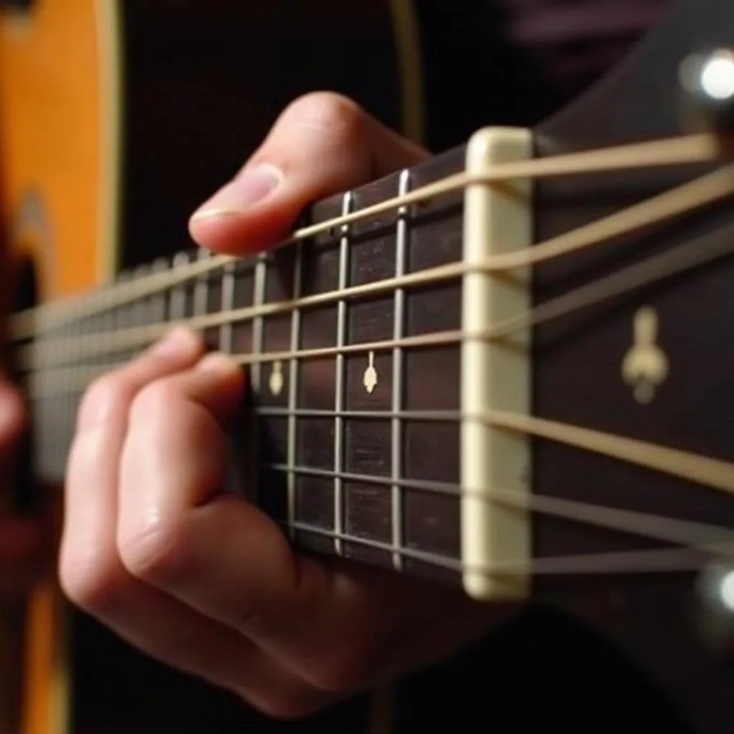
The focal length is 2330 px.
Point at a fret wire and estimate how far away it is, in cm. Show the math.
Pixel: (399, 377)
Edges: (396, 568), (405, 169)
Size in the image = √((405 - 396)² + (568 - 169)²) = 399 px
Actual size ≈ 4.9 cm
Depth = focal length · actual size / size in the image = 2330 · 4.9 / 399 = 28.6 cm
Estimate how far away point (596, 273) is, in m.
0.258
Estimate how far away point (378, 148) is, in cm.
35.7
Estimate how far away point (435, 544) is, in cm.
27.7
